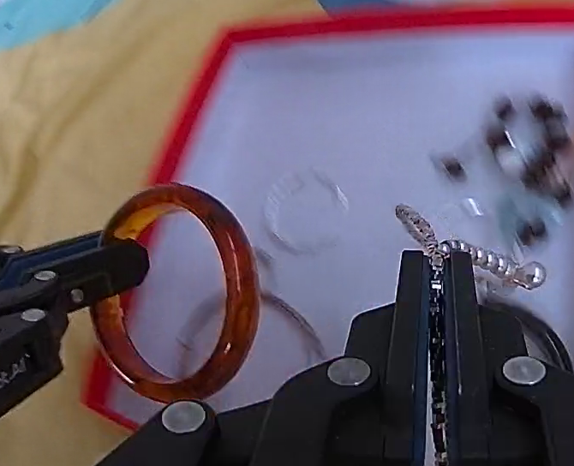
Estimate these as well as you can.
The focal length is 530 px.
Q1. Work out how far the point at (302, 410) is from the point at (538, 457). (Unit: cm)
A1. Roughly 3.4 centimetres in a straight line.

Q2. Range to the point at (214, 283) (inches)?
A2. Somewhere near 9.7 inches.

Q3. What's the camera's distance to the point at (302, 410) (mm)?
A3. Looks like 75 millimetres.

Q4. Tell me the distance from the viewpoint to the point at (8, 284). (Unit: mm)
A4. That's 166 millimetres.

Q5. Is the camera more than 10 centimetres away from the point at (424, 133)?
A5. Yes

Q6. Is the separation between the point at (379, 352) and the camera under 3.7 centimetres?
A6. No

